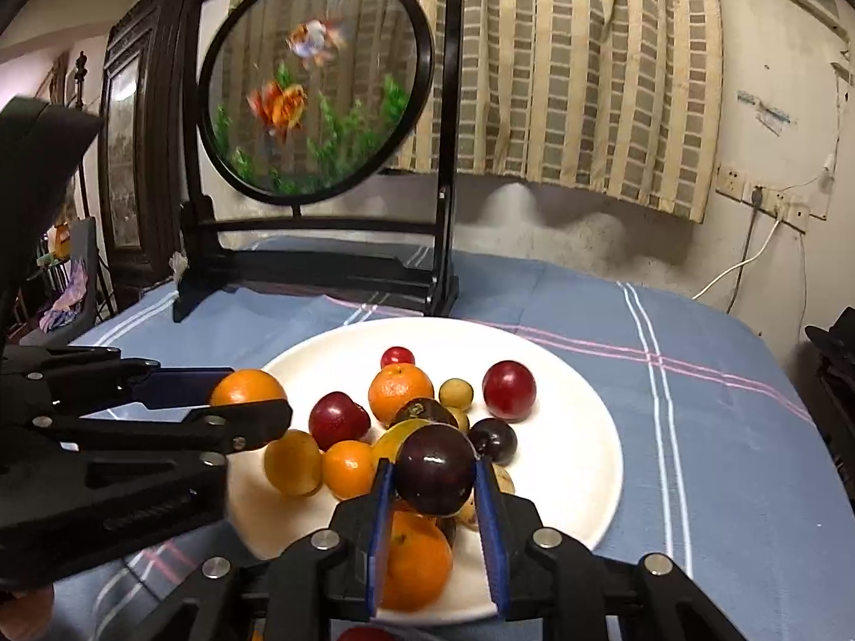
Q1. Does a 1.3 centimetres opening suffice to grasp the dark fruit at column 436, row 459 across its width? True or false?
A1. False

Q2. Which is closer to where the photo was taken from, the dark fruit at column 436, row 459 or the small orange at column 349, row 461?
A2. dark fruit

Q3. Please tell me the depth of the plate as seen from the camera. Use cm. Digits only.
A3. 22.4

